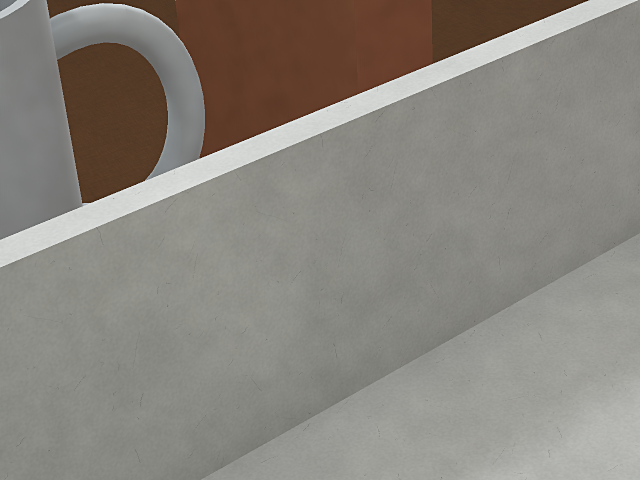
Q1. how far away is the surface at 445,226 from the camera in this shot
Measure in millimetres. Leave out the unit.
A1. 313

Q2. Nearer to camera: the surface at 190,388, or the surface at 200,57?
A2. surface at 190,388

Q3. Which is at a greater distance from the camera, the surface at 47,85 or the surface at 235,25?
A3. surface at 235,25

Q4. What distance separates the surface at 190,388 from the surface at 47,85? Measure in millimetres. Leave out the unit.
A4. 85

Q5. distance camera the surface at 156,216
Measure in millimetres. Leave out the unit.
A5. 255

